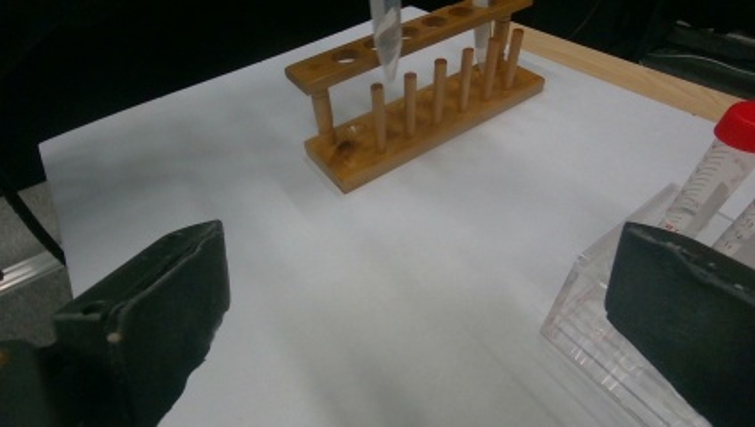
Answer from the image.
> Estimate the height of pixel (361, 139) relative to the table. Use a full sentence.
Relative to the table, the height of pixel (361, 139) is 15 mm.
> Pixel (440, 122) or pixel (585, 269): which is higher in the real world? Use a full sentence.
Of pixel (440, 122) and pixel (585, 269), pixel (585, 269) is higher.
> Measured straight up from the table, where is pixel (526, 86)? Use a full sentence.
Relative to the table, the height of pixel (526, 86) is 15 mm.
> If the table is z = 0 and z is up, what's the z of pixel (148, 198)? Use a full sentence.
Relative to the table, the height of pixel (148, 198) is 0 mm.
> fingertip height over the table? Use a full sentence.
The tool tip's height over the table is 129 mm.
